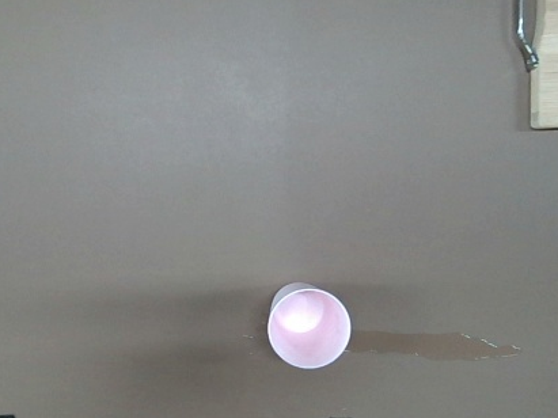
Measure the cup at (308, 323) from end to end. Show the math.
Real size ≈ 8.6 cm
Opposite edges: (289, 363), (325, 291)
Size in pixels = √((325 − 289)² + (363 − 291)²) = 80 px
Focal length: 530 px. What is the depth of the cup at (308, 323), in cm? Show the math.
Depth = focal length × real size / size in pixels = 530 × 8.6 / 80 = 57.0 cm
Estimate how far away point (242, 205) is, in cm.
56.2
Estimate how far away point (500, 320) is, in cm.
56.5
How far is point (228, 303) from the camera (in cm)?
57.3
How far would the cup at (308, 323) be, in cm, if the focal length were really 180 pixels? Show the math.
Depth = focal length × real size / size in pixels = 180 × 8.6 / 80 = 19.4 cm
